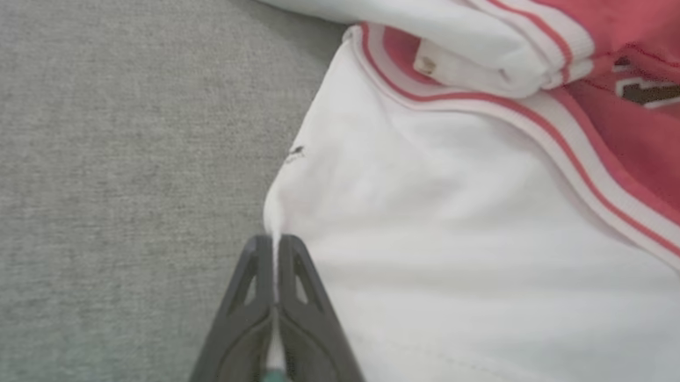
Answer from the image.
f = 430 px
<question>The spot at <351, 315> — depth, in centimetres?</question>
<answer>10.0</answer>
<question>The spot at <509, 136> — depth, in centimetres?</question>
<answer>13.9</answer>
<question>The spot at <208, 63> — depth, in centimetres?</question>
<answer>14.9</answer>
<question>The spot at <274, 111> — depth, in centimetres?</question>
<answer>14.2</answer>
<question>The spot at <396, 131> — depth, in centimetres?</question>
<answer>13.9</answer>
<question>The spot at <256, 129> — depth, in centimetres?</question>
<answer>13.5</answer>
